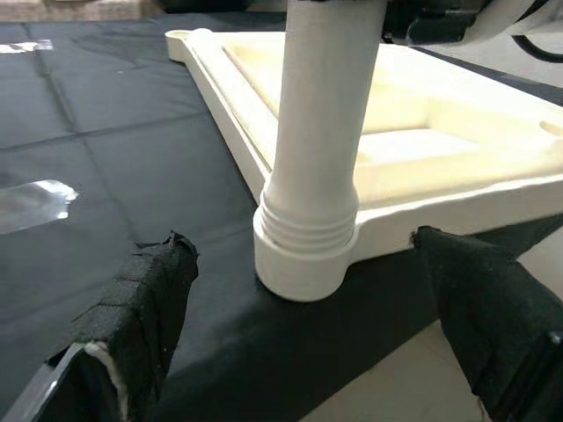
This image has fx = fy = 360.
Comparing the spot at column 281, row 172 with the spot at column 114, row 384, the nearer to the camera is the spot at column 114, row 384.
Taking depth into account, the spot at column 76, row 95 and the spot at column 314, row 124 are 404 millimetres apart.
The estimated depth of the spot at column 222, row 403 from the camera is 179 millimetres.
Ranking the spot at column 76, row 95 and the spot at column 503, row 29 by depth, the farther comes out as the spot at column 76, row 95.
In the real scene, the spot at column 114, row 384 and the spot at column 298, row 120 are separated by 104 millimetres, point to point.
